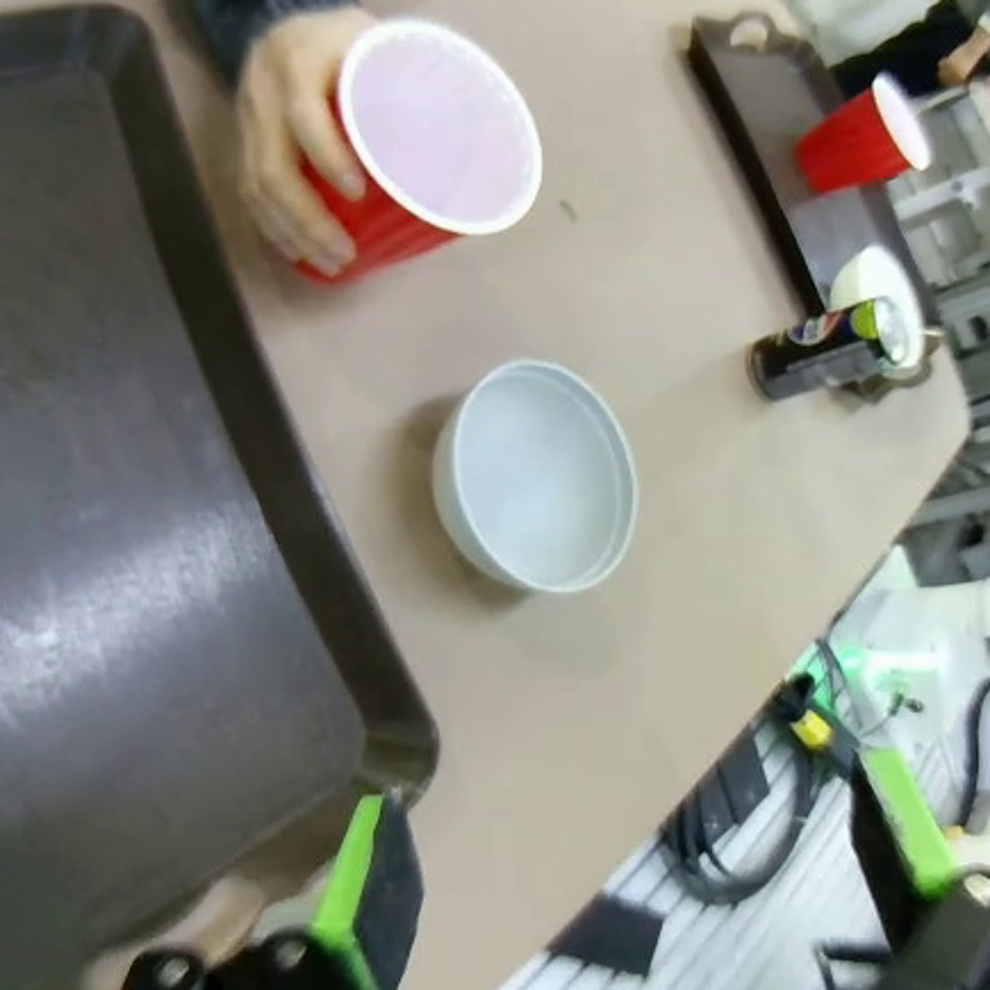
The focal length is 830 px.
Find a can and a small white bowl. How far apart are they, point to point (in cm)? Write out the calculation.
Can: pixel (850, 344), depth ≈ 54.6 cm
Small white bowl: pixel (535, 492), depth ≈ 42.9 cm
Difference in the image plane ≈ 23.4 cm
Depth difference = 54.6 − 42.9 = 11.7 cm
Total distance = √(difference in the image plane² + depth difference²) = √(23.4² + 11.7²) = 26.2 cm
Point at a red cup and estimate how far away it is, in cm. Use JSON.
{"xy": [870, 139], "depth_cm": 67.1}
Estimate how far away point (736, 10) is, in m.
0.776
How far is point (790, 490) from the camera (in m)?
0.621
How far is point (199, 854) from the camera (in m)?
0.294
